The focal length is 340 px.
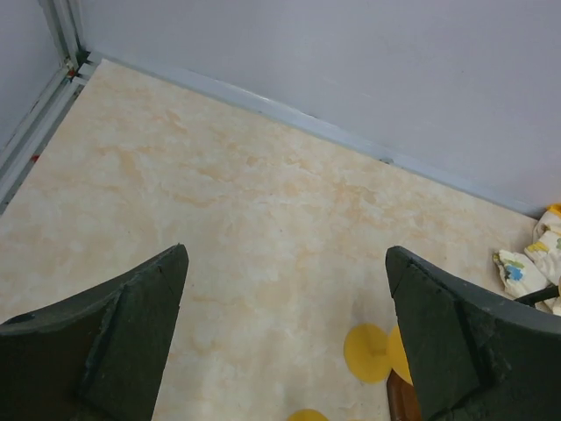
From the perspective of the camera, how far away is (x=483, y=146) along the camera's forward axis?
1.918 feet

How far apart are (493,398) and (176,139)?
499 millimetres

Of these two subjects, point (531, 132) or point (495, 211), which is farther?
point (495, 211)

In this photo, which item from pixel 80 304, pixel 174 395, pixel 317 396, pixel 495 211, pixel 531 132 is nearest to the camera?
pixel 80 304

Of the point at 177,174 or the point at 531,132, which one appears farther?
the point at 531,132

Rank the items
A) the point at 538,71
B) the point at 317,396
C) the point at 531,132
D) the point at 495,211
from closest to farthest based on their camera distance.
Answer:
1. the point at 317,396
2. the point at 538,71
3. the point at 531,132
4. the point at 495,211

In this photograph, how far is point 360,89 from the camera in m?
0.530

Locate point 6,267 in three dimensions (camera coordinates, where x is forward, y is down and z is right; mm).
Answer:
(375, 62, -308)

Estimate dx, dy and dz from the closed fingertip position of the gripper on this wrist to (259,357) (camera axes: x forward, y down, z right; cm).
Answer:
(26.9, 16.0, -3.2)

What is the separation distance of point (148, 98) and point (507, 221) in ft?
2.217

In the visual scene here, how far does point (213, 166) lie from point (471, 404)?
46.2 centimetres

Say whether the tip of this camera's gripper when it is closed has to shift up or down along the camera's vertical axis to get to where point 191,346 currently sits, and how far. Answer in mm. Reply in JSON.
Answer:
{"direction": "down", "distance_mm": 140}

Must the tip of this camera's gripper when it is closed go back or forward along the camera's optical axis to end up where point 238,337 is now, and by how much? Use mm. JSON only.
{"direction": "forward", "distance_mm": 271}

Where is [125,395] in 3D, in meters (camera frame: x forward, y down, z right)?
(0.094, 0.051, -0.044)

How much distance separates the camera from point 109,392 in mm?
86

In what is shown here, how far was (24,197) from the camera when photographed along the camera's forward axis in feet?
1.340

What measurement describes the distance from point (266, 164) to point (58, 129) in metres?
0.290

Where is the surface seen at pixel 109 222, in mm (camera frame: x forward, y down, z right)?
(427, 14, -220)

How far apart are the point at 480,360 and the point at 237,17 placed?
50.1 cm

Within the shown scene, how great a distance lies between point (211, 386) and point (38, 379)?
370 millimetres

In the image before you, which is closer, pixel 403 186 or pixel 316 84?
pixel 316 84

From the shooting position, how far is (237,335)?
42.0cm

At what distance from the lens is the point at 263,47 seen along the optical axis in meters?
0.497

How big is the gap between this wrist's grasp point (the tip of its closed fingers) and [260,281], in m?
0.318

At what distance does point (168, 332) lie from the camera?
0.419ft

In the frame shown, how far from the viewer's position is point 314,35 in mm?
467

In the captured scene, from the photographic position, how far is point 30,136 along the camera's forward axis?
1.482 ft
